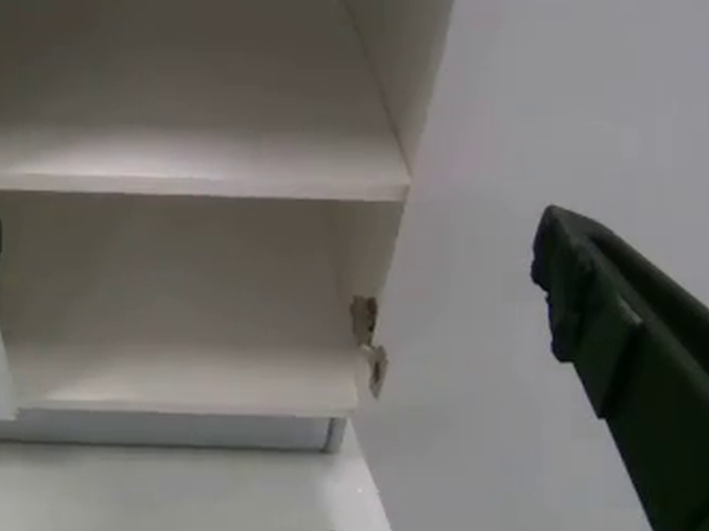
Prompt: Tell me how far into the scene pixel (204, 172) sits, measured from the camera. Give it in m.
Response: ~0.551 metres

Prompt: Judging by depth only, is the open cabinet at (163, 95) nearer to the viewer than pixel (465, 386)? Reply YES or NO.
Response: NO

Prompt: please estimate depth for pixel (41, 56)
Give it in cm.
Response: ~65.4 centimetres

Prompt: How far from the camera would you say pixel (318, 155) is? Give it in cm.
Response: ~59.4 centimetres

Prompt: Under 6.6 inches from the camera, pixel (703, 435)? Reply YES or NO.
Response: YES

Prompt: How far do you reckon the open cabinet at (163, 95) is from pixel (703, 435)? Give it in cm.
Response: ~61.0 centimetres

